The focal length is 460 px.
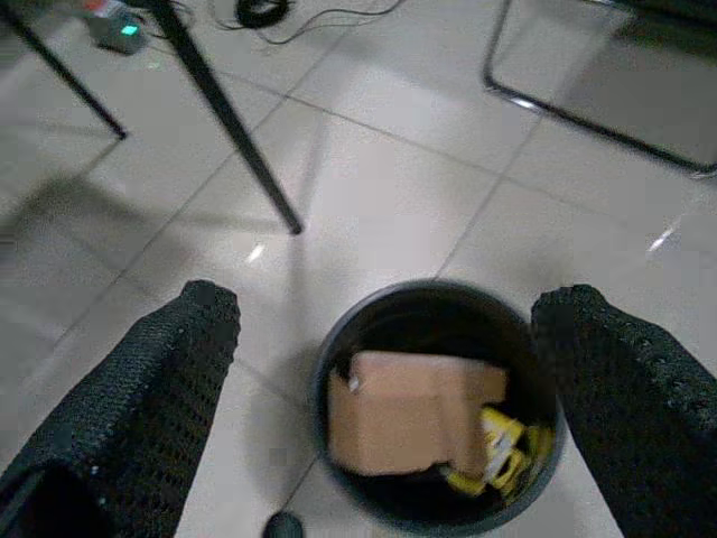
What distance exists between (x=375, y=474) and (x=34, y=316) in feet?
2.680

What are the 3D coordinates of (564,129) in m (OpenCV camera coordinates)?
(0.404, -0.266, 0.890)

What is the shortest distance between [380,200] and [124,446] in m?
0.851

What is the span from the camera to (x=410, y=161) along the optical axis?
3.017ft

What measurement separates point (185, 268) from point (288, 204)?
0.855 feet

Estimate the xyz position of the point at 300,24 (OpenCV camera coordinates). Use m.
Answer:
(-0.156, -0.635, 1.191)

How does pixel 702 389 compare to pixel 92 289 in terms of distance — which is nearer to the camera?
pixel 702 389

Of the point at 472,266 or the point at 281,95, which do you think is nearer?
the point at 472,266

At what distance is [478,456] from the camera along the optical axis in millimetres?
531

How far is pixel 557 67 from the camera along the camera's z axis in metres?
0.961

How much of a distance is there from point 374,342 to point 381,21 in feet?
2.973

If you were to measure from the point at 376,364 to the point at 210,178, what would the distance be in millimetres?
643

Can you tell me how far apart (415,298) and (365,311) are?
6.0cm

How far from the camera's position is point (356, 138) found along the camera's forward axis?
0.972 m

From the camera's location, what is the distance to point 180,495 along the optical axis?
74 mm

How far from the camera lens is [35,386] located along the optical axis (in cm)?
85.3

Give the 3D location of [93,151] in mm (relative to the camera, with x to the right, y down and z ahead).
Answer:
(-657, -277, 1108)

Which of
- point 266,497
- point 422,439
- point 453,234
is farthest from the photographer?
point 453,234

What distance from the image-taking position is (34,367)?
34.28 inches

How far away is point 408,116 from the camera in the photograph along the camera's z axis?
3.198ft

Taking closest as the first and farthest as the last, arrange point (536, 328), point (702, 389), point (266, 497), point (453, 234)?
1. point (702, 389)
2. point (536, 328)
3. point (266, 497)
4. point (453, 234)

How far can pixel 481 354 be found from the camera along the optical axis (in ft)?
1.872

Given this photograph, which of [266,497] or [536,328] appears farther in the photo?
[266,497]
